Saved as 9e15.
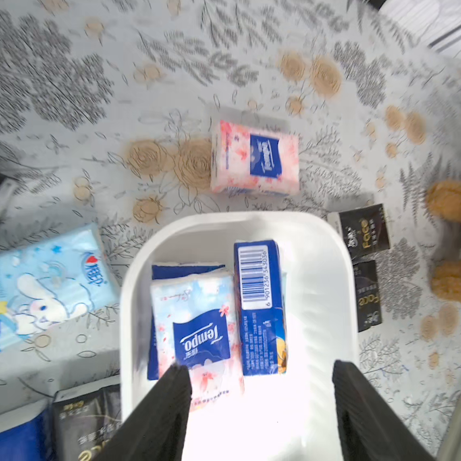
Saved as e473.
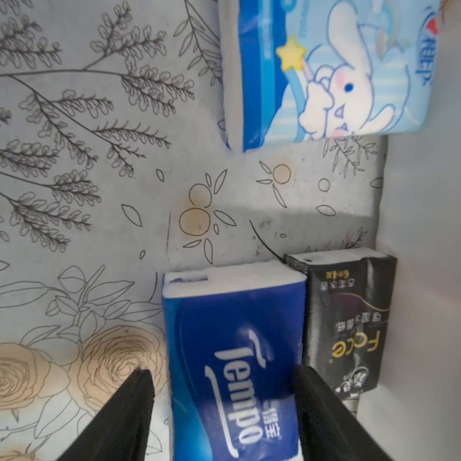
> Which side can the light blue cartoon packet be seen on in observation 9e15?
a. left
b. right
a
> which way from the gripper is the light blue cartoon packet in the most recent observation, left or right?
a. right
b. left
a
